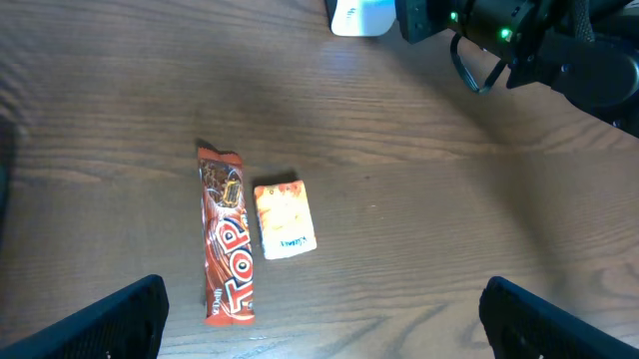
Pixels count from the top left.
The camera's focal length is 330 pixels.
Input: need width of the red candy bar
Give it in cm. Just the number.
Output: 4
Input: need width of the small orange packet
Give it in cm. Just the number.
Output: 5
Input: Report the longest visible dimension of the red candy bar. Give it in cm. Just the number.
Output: 18
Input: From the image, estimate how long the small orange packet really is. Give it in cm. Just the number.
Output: 8
